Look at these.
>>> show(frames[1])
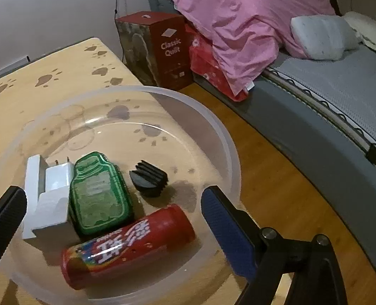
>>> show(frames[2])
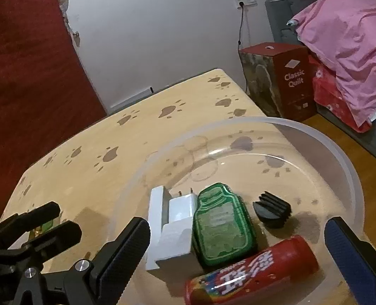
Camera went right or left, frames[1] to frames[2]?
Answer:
left
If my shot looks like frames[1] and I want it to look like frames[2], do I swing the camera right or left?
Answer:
left
